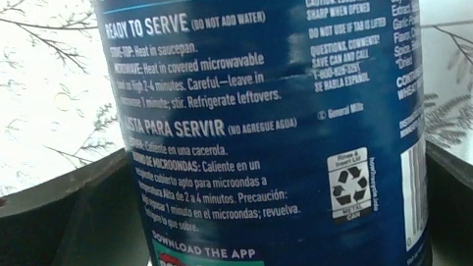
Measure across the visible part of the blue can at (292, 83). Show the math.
Physical size ≈ 7.1 cm
Opposite edges: (113, 93), (421, 77)
Apparent size = sqrt((421 - 113)^2 + (93 - 77)^2) = 308 px
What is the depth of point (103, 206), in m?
0.096
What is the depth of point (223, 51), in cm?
7.0
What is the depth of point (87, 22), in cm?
16.2
